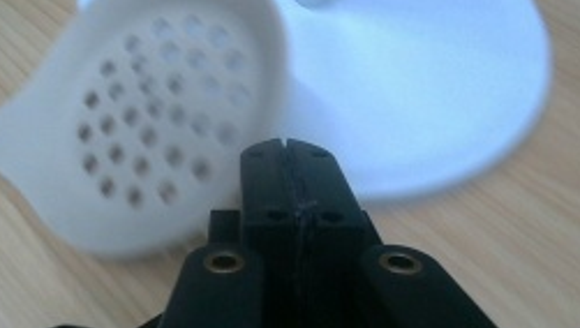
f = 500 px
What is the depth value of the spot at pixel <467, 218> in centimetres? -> 19.2
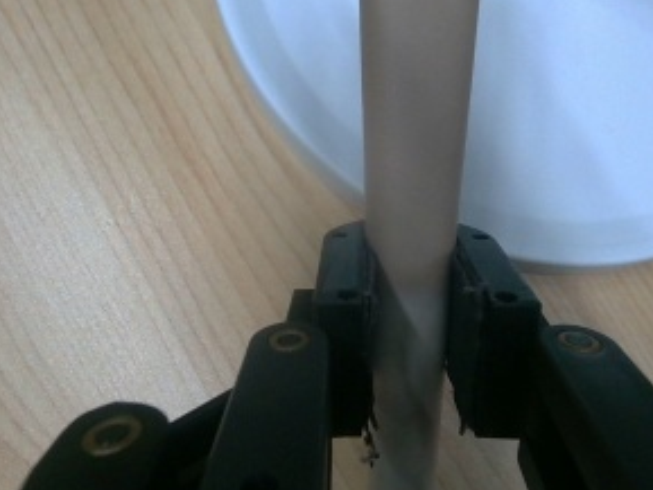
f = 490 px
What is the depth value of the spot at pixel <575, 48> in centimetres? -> 14.8
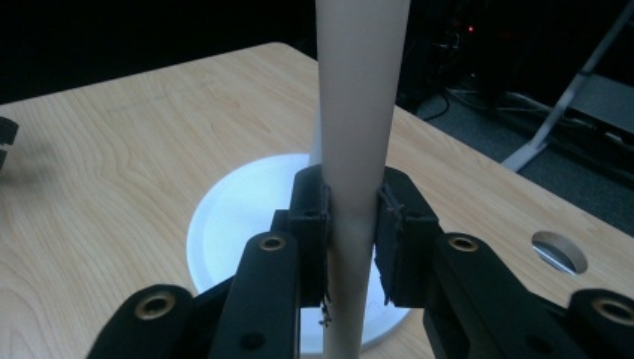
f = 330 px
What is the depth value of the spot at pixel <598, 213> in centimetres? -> 127.9
